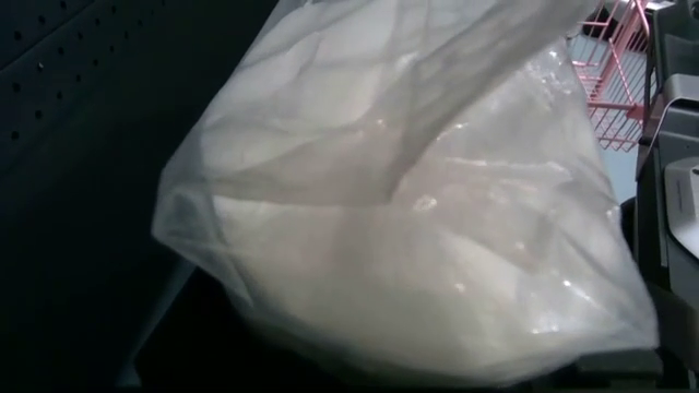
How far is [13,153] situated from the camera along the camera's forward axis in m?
0.268

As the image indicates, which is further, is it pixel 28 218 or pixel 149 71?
pixel 149 71

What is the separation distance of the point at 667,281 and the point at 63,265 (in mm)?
476

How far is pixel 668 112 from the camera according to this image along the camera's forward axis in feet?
1.287

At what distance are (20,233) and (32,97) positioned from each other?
0.108 metres

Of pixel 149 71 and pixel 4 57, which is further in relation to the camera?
pixel 149 71

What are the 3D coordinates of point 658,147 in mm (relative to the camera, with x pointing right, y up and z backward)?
(342, 58, -382)

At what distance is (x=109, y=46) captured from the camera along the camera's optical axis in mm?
335

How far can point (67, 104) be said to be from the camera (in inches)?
11.91

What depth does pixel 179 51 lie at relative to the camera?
0.388 metres

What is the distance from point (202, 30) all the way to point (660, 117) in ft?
1.775

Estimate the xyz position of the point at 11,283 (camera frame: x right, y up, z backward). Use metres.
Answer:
(-0.230, -0.057, -0.236)

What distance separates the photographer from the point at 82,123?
0.311 m

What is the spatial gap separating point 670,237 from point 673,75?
227 millimetres

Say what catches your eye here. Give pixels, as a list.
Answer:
- pink wire cart [617,75]

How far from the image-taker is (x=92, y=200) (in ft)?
0.932

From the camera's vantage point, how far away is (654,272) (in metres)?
0.300
